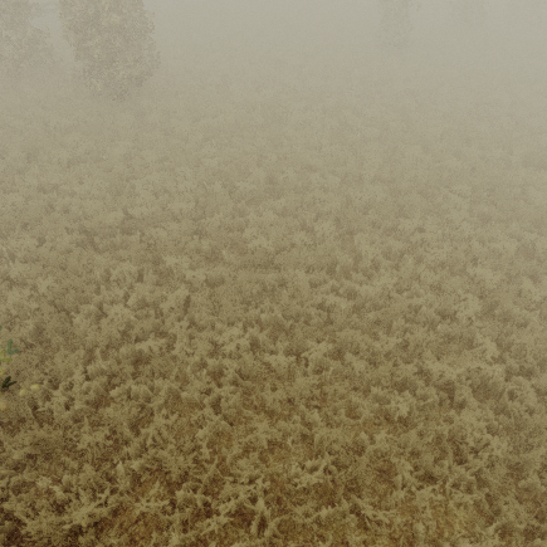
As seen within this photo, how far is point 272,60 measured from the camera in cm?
1869

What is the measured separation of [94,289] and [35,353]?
1.64 m

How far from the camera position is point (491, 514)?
555 cm

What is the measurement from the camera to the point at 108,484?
563 cm

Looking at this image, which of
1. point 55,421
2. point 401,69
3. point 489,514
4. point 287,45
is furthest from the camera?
point 287,45

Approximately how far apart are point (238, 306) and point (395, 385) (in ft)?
11.0

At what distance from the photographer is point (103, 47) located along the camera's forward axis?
1385 centimetres

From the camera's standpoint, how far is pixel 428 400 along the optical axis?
661cm

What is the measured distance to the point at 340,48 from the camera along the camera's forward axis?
794 inches

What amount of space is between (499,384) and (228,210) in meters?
7.15

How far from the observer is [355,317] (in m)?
7.76

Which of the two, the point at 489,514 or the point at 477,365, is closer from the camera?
the point at 489,514

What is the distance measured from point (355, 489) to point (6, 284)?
7.97 m

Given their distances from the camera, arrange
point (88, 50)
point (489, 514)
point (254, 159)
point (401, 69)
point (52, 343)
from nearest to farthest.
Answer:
point (489, 514)
point (52, 343)
point (254, 159)
point (88, 50)
point (401, 69)

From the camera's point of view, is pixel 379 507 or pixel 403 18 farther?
pixel 403 18

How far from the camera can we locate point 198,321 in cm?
792

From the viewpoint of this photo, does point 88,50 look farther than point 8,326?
Yes

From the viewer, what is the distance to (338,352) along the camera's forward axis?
764 cm

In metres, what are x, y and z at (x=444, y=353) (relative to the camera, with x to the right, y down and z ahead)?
(3.32, 1.56, 7.59)

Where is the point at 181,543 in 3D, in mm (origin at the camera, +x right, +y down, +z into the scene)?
(-1182, 3530, 5304)

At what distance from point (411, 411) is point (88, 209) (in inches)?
350

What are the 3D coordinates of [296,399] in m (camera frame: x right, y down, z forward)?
(0.38, 2.01, 6.41)

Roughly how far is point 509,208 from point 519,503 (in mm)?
7689
